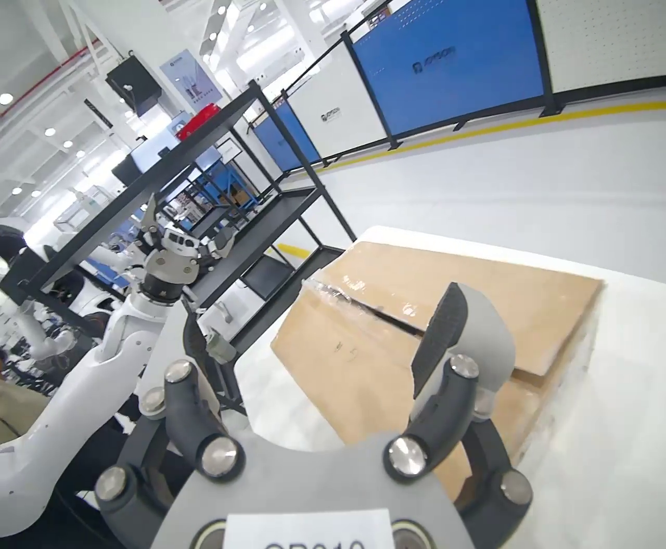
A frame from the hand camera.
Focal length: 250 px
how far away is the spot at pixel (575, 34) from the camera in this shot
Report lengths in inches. ~49.1 in
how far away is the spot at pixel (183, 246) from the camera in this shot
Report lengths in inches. ~15.8 in
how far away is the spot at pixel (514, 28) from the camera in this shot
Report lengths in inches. ~54.3 in
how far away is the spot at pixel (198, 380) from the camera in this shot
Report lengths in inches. ~3.0 in
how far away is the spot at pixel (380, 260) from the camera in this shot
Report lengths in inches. ~15.1 in
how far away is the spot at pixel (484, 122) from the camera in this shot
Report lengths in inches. ~79.3 in
